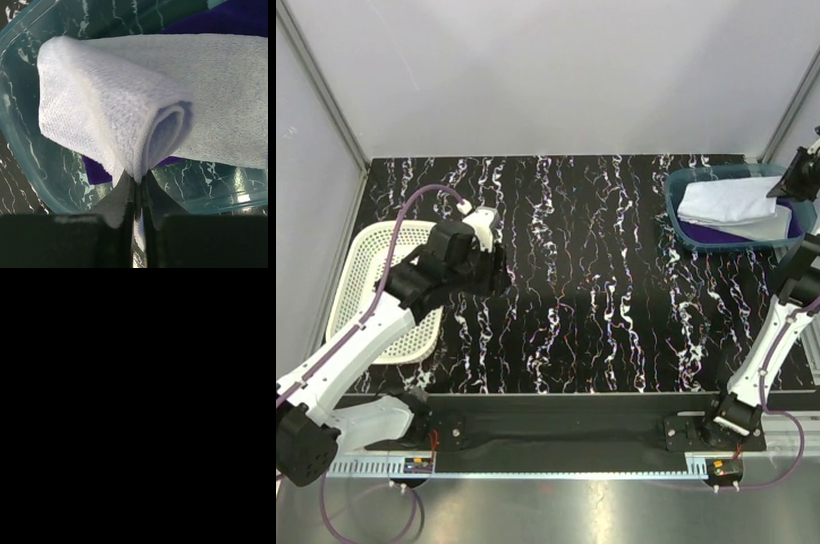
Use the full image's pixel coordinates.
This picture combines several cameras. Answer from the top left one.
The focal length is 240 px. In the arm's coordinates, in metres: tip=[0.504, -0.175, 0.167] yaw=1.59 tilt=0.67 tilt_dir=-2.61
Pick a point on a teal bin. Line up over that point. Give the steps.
Teal bin: at (3, 101)
Where the gripper would land: (187, 119)
Gap right in the picture ≈ -0.217 m
Gap up in the picture ≈ 0.024 m
Picture right, in the arm's axes = (cos(yaw), sin(yaw)) = (cos(1.59), sin(1.59)) = (-0.019, 1.000)
Picture up, in the arm's axes = (-sin(yaw), cos(yaw)) = (-1.000, -0.019)
Move = gap right × picture right + gap up × picture up = -0.217 × (-0.019, 1.000) + 0.024 × (-1.000, -0.019) = (-0.020, -0.217) m
New position = tip + move = (0.504, -0.175) + (-0.020, -0.217) = (0.484, -0.392) m
Distance to move = √((-0.020)² + (-0.217)²) = 0.218 m
Already lined up (within 0.02 m)? 0.218 ≥ 0.02, so no
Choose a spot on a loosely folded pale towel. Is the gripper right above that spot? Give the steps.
Loosely folded pale towel: at (212, 95)
Where the gripper would land: (187, 119)
Gap right in the picture ≈ 0.033 m
Gap up in the picture ≈ 0.037 m
Picture right, in the arm's axes = (cos(yaw), sin(yaw)) = (cos(1.59), sin(1.59)) = (-0.019, 1.000)
Picture up, in the arm's axes = (-sin(yaw), cos(yaw)) = (-1.000, -0.019)
Move = gap right × picture right + gap up × picture up = 0.033 × (-0.019, 1.000) + 0.037 × (-1.000, -0.019) = (-0.038, 0.032) m
New position = tip + move = (0.504, -0.175) + (-0.038, 0.032) = (0.466, -0.143) m
Distance to move = √((-0.038)² + 0.032²) = 0.050 m
Lined up (within 0.02 m)? 0.050 ≥ 0.02, so no
